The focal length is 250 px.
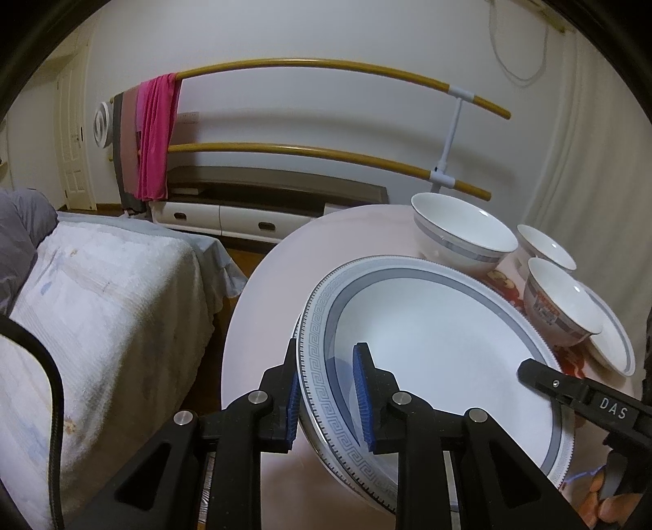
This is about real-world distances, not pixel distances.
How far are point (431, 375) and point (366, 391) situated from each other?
0.323ft

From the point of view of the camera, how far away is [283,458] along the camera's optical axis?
0.367 feet

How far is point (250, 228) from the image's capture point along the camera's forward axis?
55.50 inches

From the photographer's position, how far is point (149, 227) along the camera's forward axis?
690 millimetres

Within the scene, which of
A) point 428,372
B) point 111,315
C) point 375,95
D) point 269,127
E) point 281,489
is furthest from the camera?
point 269,127

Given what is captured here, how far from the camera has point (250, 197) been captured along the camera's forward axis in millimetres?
1328

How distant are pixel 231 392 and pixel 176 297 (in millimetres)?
543

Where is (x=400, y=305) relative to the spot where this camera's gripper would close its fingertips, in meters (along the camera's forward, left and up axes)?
(0.053, -0.054, 0.020)

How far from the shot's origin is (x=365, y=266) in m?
0.175

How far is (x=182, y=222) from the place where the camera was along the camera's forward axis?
4.708 ft

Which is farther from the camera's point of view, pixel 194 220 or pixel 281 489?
pixel 194 220

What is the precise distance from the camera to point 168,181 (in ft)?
4.277

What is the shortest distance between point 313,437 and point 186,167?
1.954 m

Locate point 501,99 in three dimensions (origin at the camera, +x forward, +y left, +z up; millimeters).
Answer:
(945, -1023, 1092)

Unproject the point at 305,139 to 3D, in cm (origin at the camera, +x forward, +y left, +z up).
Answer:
(135.8, 13.3, 86.6)

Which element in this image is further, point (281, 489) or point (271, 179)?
point (271, 179)

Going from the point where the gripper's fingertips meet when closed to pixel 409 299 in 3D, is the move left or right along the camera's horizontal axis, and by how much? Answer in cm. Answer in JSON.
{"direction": "right", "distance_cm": 6.2}

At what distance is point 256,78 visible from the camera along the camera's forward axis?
44.82 inches

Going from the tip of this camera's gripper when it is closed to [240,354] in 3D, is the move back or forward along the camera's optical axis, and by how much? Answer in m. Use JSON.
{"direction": "forward", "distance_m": 0.029}

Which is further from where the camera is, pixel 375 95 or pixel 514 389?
pixel 375 95

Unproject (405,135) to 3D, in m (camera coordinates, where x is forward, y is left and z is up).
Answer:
(1.248, -0.445, 0.853)

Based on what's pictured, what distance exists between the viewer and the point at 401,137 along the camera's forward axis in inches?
49.45

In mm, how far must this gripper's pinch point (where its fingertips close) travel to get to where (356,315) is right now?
39

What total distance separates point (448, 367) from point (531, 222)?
165.0 centimetres

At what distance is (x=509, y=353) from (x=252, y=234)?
144.2 cm

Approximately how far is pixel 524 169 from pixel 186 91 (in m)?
2.320

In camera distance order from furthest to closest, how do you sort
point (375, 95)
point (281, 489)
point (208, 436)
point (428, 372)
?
1. point (375, 95)
2. point (428, 372)
3. point (281, 489)
4. point (208, 436)
